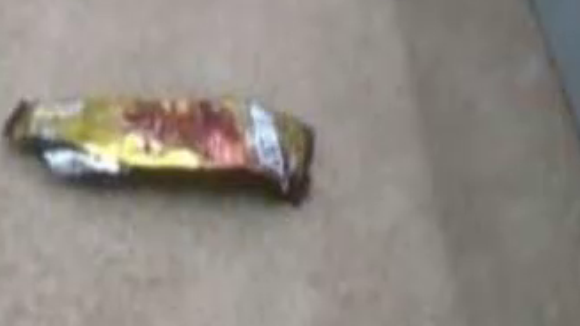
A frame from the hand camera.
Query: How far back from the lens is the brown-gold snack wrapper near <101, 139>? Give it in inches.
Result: Approx. 21.7 in
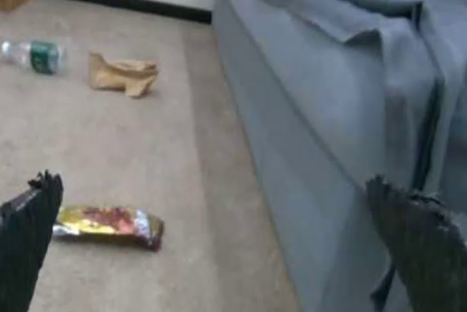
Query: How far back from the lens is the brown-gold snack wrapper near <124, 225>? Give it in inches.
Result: Approx. 22.2 in
